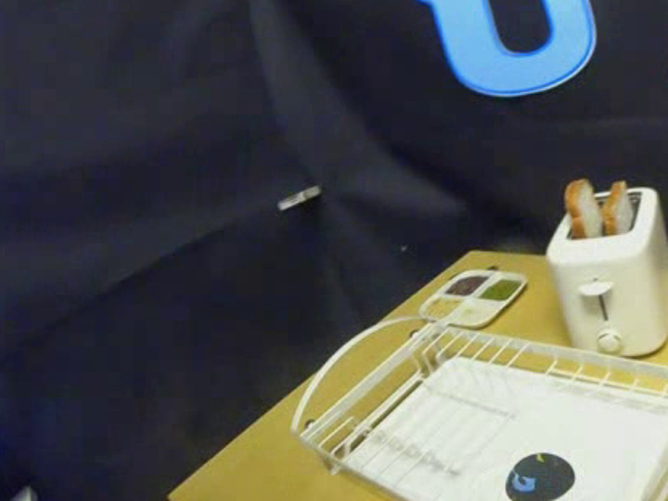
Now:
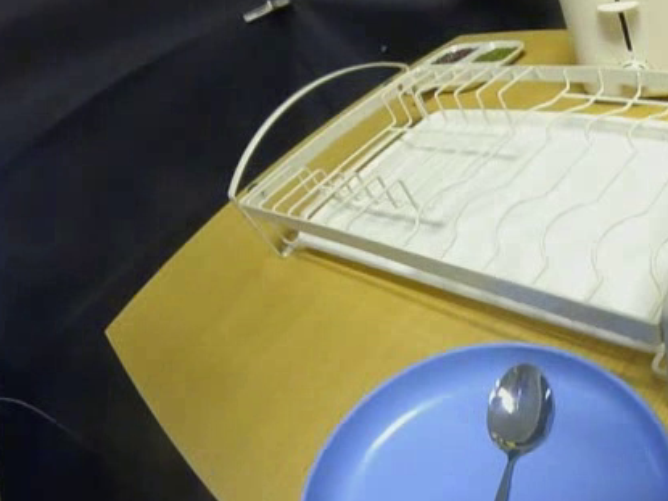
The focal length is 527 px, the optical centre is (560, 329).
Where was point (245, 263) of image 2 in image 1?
[300, 471]
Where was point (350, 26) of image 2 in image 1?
[373, 223]
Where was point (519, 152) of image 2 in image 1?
[517, 407]
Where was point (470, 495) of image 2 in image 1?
out of view
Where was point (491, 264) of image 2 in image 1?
out of view
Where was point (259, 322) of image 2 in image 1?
out of view
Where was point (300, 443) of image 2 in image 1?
out of view
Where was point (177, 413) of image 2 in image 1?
out of view
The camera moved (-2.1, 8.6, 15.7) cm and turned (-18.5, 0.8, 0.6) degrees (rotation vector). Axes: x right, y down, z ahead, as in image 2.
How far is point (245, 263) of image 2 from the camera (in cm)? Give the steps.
Match in image 1: (300, 471)
Lens distortion: too large to triangulate
Depth: about 45.8 cm
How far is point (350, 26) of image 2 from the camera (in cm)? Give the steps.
Match in image 1: (373, 223)
Lens distortion: too large to triangulate
Depth: about 84.4 cm
